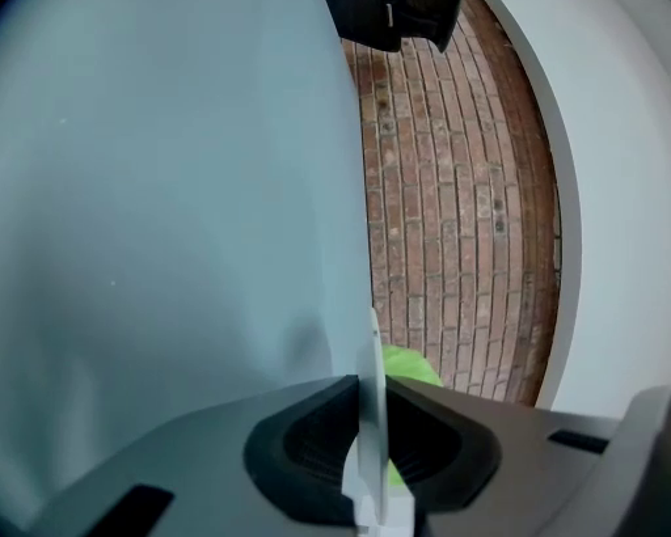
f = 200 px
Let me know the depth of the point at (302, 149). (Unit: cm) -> around 20.8 centimeters
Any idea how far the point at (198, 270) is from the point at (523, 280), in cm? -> around 78.1 centimeters
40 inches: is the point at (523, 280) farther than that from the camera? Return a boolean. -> false
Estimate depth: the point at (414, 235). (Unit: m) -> around 0.573 meters
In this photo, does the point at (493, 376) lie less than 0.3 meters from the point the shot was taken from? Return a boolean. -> false
